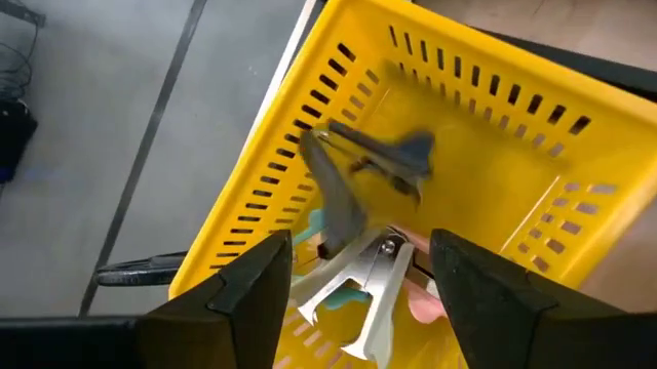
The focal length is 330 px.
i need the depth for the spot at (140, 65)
167.8 cm

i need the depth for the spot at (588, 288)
13.1 cm

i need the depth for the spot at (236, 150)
134.1 cm

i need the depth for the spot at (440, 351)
15.0 cm

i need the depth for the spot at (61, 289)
185.4 cm

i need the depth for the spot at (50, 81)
205.5 cm

